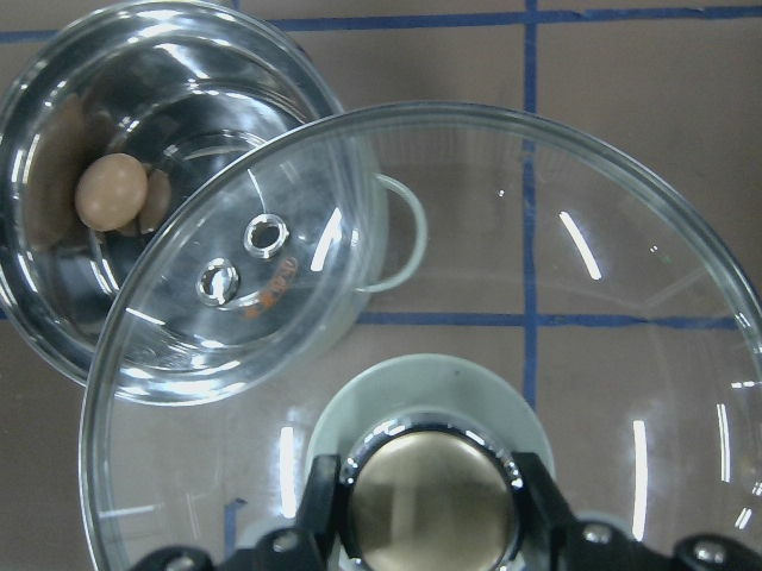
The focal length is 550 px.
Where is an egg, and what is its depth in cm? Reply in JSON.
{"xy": [112, 189], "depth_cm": 38.7}
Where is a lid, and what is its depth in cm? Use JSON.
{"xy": [569, 288], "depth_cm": 43.3}
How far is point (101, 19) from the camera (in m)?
0.326
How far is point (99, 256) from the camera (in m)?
0.395
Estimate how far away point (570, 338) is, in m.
0.433
